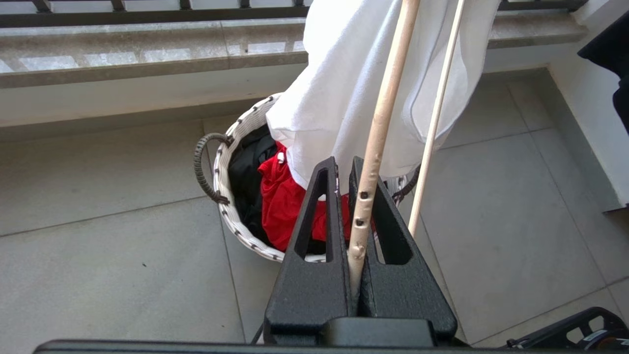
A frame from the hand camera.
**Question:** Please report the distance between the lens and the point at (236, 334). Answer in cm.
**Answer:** 82.6 centimeters

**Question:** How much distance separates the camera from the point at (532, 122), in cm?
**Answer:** 133.2 centimeters

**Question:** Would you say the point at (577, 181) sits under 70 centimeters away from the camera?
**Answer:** nope

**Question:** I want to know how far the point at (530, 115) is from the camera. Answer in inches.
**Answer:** 52.8 inches

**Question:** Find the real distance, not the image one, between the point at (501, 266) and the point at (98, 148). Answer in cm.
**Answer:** 133.8 centimeters

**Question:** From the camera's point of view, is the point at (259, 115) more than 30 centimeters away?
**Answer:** yep

